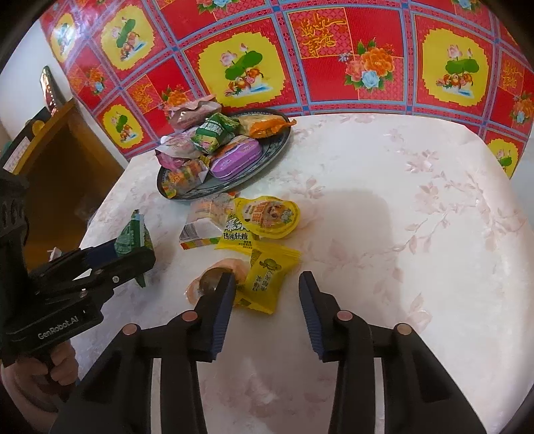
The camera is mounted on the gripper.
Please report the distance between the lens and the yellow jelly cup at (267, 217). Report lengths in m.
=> I'd estimate 0.142 m.
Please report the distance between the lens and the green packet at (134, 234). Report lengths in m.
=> I'd estimate 0.132 m.
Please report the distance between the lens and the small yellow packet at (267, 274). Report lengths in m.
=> I'd estimate 0.120 m.
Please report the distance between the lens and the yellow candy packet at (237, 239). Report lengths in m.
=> I'd estimate 0.145 m.
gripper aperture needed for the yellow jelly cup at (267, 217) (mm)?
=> About 47 mm across.
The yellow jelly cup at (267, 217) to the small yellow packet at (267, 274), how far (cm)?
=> About 4.1 cm apart.
